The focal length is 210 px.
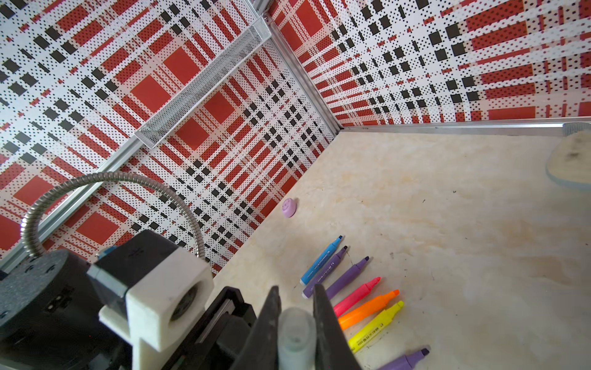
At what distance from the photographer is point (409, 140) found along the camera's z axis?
19.89 inches

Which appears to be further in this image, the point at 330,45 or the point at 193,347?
the point at 330,45

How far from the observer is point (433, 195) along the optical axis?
37.5cm

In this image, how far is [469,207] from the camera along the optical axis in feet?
1.06

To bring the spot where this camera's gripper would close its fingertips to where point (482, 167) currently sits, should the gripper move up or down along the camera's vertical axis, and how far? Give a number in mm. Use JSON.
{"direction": "up", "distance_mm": 73}

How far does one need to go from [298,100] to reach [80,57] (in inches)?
23.57

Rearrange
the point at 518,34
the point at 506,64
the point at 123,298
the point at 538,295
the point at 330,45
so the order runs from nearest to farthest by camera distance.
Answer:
1. the point at 123,298
2. the point at 538,295
3. the point at 518,34
4. the point at 506,64
5. the point at 330,45

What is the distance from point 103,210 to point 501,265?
859 mm

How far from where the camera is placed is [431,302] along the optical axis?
0.28 m

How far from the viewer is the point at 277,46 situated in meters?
0.68

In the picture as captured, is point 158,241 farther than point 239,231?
No

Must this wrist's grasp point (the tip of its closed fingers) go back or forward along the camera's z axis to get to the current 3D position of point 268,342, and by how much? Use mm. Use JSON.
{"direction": "back", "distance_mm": 38}

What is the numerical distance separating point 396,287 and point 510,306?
4.87 inches

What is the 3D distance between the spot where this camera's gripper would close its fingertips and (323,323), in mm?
33

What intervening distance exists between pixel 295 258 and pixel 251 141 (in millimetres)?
410

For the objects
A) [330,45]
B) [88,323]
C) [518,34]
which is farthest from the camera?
[330,45]

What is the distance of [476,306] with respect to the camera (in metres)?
0.25

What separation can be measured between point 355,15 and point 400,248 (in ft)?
1.53

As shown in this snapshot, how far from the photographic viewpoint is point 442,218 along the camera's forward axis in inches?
13.33

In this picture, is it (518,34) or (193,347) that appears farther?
(518,34)

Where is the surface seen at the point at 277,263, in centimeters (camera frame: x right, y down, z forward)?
(-5.0, 19.3, 52.9)

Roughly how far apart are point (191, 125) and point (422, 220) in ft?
2.12

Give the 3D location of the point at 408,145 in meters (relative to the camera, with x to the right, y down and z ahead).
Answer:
(0.268, -0.080, 0.497)

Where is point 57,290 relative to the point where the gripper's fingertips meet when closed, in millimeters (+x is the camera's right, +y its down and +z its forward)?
(-148, 11, 31)

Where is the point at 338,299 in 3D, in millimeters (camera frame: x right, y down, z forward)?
(73, 193, 364)

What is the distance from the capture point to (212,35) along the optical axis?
2.025 ft

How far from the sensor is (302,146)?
0.82 metres
